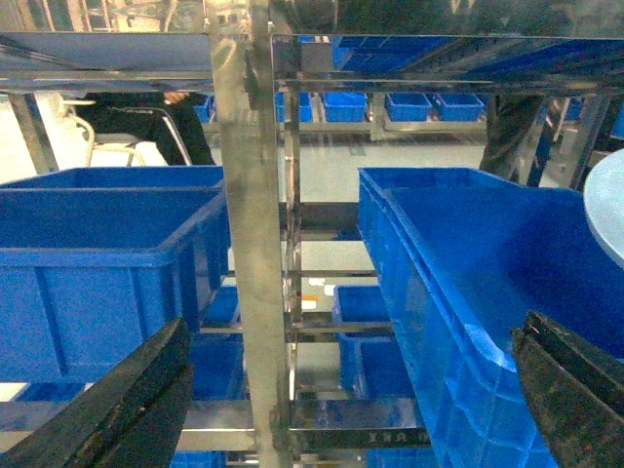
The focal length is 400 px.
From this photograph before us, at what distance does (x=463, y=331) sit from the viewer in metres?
0.307

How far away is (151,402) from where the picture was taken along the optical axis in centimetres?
8.3

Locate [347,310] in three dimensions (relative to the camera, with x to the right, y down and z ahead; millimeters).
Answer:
(81, 206, 1221)

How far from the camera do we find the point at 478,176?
1029 millimetres

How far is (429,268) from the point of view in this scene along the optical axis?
39.4 centimetres

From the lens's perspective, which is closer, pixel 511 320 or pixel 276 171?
pixel 276 171

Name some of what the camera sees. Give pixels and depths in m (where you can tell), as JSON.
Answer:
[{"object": "steel post", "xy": [249, 243], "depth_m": 0.296}, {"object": "tray", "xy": [610, 204]}]

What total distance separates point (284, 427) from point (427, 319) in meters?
0.191

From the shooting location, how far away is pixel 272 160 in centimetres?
26.6

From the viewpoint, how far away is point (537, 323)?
0.092 metres

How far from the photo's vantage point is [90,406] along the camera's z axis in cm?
7.2

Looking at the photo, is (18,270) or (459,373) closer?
(459,373)

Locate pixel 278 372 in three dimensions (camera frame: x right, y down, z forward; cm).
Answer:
(-4.1, 12.3, 37.4)

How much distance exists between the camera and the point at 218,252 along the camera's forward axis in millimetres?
682

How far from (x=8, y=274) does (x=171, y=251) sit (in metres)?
0.170

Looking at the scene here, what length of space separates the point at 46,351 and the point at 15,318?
50 millimetres

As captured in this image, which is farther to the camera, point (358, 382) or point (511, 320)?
point (358, 382)

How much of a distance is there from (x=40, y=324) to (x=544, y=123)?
110.9cm
